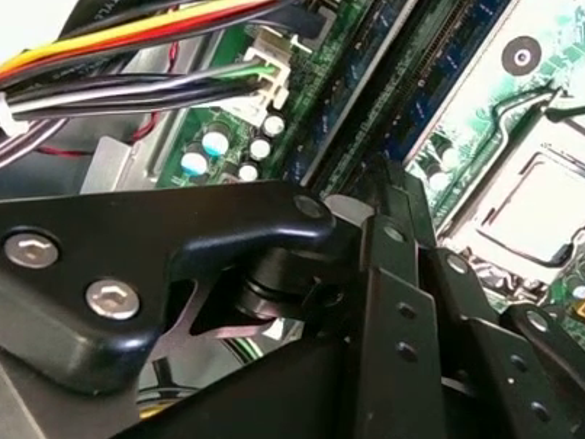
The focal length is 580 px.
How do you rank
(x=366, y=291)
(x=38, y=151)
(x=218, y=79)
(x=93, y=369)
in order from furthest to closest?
(x=38, y=151), (x=218, y=79), (x=366, y=291), (x=93, y=369)

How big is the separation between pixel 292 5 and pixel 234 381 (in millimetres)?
84

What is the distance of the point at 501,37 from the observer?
16.2cm

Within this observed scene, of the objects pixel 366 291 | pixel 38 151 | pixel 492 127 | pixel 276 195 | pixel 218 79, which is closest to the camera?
pixel 366 291

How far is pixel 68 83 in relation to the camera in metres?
0.122

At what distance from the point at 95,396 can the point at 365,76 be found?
0.343 feet

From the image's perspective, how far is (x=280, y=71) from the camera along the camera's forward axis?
150 millimetres

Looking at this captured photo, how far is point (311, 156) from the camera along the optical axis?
6.67 inches

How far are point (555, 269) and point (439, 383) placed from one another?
139mm

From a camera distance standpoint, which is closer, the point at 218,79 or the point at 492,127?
the point at 218,79

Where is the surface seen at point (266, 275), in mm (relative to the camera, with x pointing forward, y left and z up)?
(113, 5, -11)

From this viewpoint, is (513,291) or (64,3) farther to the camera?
(513,291)

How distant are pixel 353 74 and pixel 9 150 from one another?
0.085 metres

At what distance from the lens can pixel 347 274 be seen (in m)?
0.114

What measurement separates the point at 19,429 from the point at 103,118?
13.8cm

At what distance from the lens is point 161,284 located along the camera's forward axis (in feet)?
0.271

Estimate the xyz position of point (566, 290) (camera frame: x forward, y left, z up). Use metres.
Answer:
(0.206, -0.103, -0.026)

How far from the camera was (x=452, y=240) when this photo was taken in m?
0.195

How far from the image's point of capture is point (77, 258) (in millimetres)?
80

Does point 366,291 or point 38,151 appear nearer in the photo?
point 366,291

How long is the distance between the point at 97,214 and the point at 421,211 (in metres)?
0.085

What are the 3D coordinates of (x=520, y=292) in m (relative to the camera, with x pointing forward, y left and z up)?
(0.206, -0.085, -0.027)

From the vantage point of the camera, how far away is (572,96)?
0.172 meters
